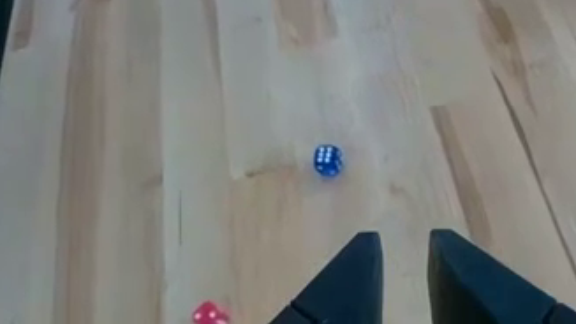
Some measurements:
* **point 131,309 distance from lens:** 0.344 meters
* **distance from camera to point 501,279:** 0.080 meters
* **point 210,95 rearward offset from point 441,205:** 0.095 meters
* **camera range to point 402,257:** 0.306 meters
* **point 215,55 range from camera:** 0.427 meters
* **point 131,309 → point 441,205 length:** 0.188 meters
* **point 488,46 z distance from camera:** 0.356 meters
